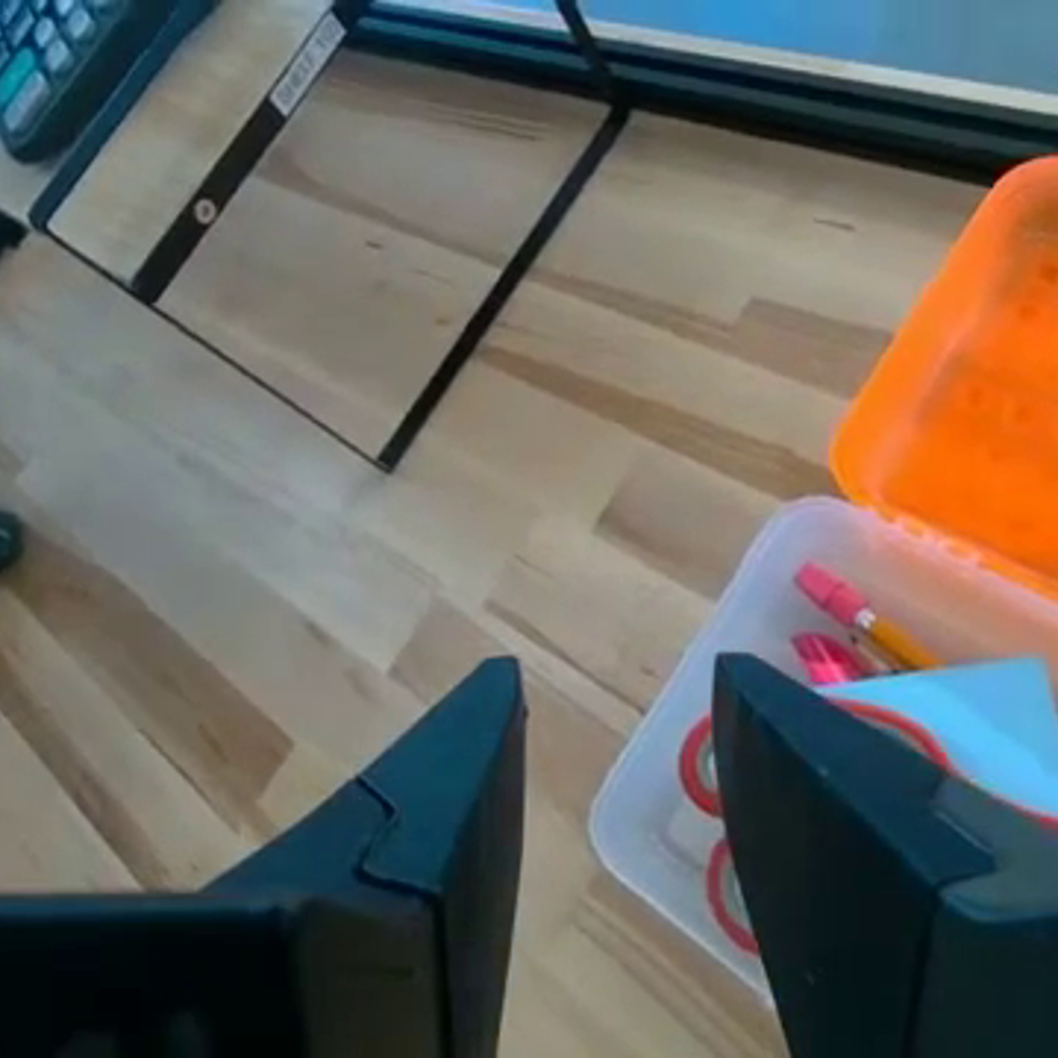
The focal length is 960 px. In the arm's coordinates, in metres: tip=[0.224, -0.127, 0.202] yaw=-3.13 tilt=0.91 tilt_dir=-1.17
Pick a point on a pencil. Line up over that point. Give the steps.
Pencil: at (827, 589)
Where the gripper would land: (902, 885)
Offset right in the image ~ -0.007 m
Offset up in the image ~ 0.088 m
Image right, in the arm's axes = (cos(yaw), sin(yaw)) = (cos(-3.13), sin(-3.13)) = (-1.000, -0.012)
Image up, in the arm's axes = (-sin(yaw), cos(yaw)) = (0.012, -1.000)
Move = offset right * image right + offset up * image up = -0.007 * (-1.000, -0.012) + 0.088 * (0.012, -1.000) = (0.008, -0.088) m
Target = tip + move = (0.224, -0.127) + (0.008, -0.088) = (0.232, -0.215) m
Distance to move = sqrt(0.008**2 + (-0.088)**2) = 0.088 m
Lined up before moving (within 0.02 m)? 0.088 >= 0.02, so no
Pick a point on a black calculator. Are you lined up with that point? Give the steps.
Black calculator: at (57, 48)
Where the gripper would land: (902, 885)
Offset right in the image ~ -0.224 m
Offset up in the image ~ 0.279 m
Image right, in the arm's axes = (cos(yaw), sin(yaw)) = (cos(-3.13), sin(-3.13)) = (-1.000, -0.012)
Image up, in the arm's axes = (-sin(yaw), cos(yaw)) = (0.012, -1.000)
Move = offset right * image right + offset up * image up = -0.224 * (-1.000, -0.012) + 0.279 * (0.012, -1.000) = (0.227, -0.276) m
Target = tip + move = (0.224, -0.127) + (0.227, -0.276) = (0.451, -0.403) m
Distance to move = sqrt(0.227**2 + (-0.276)**2) = 0.357 m
Lined up (within 0.02 m)? 0.357 >= 0.02, so no
